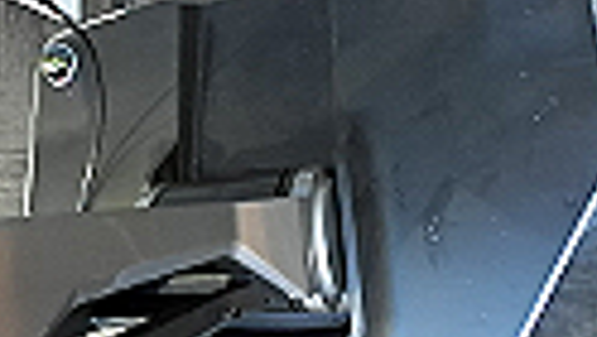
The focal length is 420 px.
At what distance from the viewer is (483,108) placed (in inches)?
14.62

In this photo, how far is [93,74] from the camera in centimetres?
52.7

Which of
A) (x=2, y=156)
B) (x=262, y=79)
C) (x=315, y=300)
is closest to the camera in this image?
(x=315, y=300)

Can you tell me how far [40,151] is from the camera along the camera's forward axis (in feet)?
1.762

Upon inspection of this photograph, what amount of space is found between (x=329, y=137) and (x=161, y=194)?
0.177 meters

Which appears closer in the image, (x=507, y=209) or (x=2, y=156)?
(x=507, y=209)

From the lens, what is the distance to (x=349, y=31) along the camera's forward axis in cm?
42.4

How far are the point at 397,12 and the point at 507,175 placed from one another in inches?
7.33

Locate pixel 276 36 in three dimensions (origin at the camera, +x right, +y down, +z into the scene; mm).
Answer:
(-25, -155, 495)

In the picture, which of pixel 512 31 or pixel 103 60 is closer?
pixel 512 31

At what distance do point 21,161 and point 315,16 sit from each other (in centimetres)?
77.5

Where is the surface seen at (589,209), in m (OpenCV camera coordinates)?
(0.232, 0.033, 0.334)

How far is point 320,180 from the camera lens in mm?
346

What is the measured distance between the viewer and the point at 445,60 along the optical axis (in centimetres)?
38.9

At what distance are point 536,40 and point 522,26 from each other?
0.018m

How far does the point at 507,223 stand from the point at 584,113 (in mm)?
110

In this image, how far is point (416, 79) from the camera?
394 mm

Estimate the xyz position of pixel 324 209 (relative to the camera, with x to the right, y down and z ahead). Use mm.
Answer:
(22, 34, 343)

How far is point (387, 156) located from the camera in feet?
1.276

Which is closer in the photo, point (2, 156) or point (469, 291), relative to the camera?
point (469, 291)

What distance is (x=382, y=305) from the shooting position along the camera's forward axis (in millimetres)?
365

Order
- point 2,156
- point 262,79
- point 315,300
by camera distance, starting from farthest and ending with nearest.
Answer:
1. point 2,156
2. point 262,79
3. point 315,300

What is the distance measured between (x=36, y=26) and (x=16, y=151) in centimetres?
28.1
